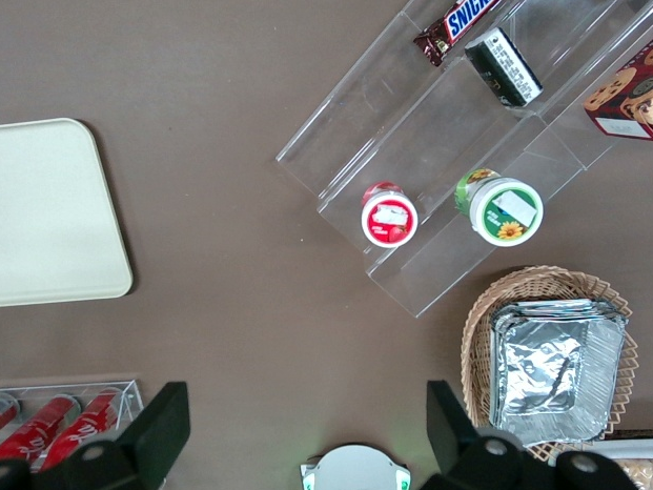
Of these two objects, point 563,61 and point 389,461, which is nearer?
point 563,61

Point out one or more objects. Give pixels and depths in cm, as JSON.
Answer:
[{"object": "small green gum bottle", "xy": [501, 207], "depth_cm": 32.0}]

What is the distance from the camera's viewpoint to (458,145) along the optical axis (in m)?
0.524

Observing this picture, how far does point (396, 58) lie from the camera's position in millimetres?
503

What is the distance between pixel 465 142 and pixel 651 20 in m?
0.211

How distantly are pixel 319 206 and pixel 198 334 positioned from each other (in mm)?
289

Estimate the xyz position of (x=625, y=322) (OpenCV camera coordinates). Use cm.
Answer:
(39.1, 10.1, 51.7)

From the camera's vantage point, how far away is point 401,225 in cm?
39.3

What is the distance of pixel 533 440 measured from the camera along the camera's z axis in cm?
58.3

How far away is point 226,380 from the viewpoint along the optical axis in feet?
2.219

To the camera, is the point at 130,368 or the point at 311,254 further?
the point at 130,368

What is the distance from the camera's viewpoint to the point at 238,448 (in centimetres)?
72.2

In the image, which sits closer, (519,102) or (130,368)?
(519,102)

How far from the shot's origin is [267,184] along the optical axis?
22.30 inches

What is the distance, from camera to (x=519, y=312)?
1.688 feet

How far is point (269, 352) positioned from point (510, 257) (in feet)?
1.301

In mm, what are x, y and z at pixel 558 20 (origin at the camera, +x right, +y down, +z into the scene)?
(275, -266, 469)

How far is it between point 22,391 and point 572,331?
0.890 metres
